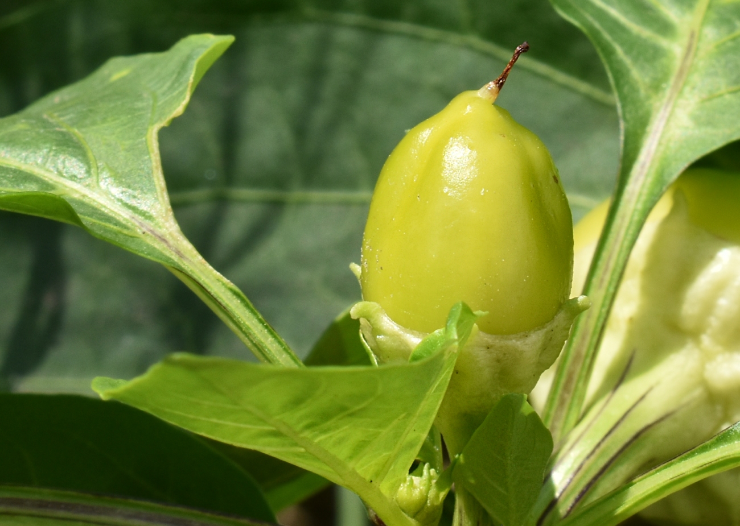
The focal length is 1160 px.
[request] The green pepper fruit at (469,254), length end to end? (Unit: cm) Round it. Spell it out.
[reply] three centimetres
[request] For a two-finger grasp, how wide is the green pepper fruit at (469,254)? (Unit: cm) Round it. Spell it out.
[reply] two centimetres
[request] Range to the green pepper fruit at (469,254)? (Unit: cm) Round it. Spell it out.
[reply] ten centimetres
